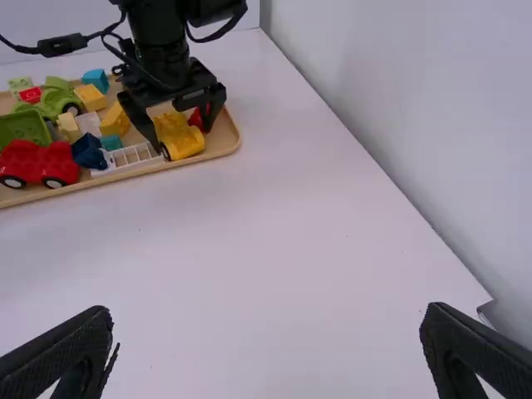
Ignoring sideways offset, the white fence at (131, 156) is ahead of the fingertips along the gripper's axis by 36.5cm.
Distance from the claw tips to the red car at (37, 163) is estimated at 44.2cm.
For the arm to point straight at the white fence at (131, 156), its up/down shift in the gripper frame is 6.6cm down.
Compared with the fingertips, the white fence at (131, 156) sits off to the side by 19.1cm left.
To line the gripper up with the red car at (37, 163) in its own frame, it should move 29.6cm left and 6.1cm down.
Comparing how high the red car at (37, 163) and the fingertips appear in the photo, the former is higher.
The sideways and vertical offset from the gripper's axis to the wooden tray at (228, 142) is 6.2cm left and 6.2cm down.
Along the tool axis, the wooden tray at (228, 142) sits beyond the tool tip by 42.2cm.
